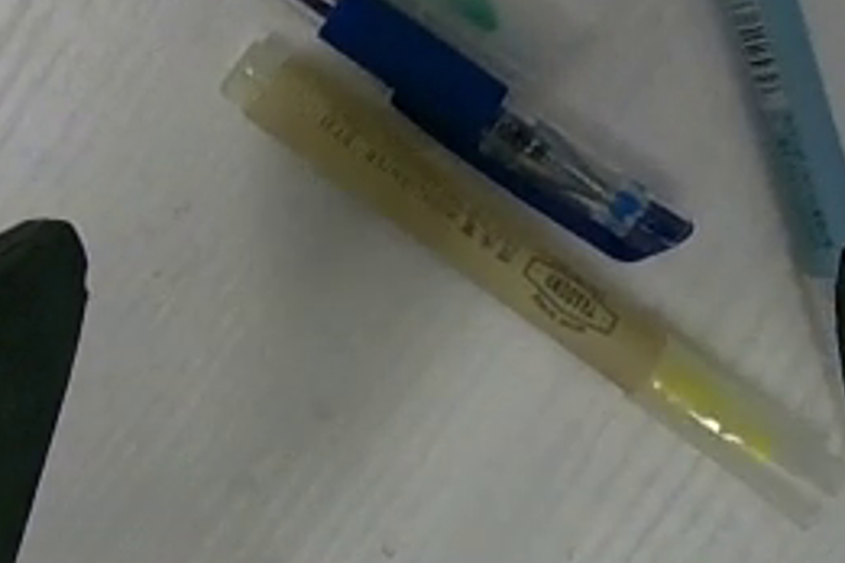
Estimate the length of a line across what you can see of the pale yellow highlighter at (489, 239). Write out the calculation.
True size ≈ 12.3 cm
Opposite edges: (241, 58), (834, 491)
Size in the image = √((834 − 241)² + (491 − 58)²) = 734 px
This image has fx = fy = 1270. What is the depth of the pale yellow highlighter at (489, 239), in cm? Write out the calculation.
Depth = focal length × true size / size in the image = 1270 × 12.3 / 734 = 21.3 cm
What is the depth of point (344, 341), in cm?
20.6
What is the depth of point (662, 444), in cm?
21.2
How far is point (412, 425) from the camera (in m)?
0.21
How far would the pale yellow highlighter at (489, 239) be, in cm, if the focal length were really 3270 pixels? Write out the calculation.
Depth = focal length × true size / size in the image = 3270 × 12.3 / 734 = 54.8 cm
